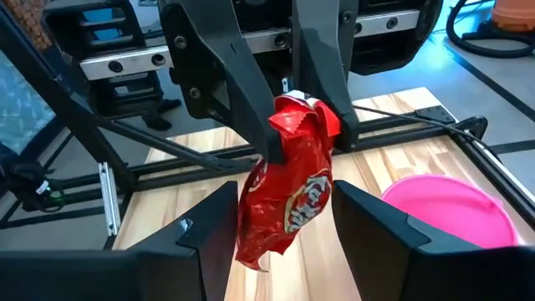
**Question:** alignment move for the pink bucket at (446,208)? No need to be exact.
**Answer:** right: 10 inches, down: 6 inches

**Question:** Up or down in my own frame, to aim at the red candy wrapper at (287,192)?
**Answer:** up

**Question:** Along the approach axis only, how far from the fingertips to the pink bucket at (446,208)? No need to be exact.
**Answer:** 10 inches

